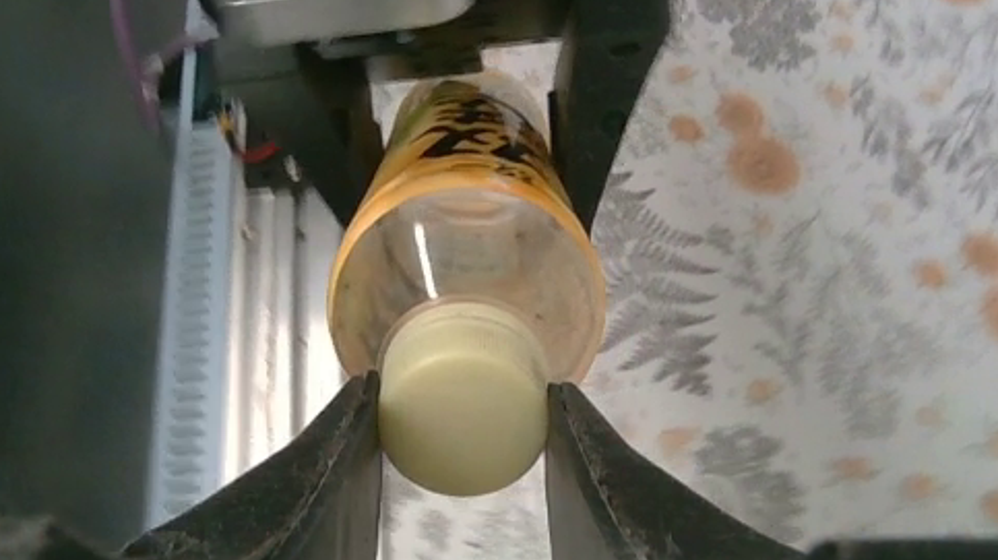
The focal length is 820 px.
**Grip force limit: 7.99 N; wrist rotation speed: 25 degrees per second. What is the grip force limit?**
The grip force limit is 7.99 N.

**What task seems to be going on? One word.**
Uncapping

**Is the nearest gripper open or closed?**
It is closed on something it is holding.

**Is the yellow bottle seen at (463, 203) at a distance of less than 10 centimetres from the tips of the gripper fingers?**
yep

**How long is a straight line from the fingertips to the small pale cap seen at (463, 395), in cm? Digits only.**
1.4

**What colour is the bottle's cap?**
The cap is pale yellow.

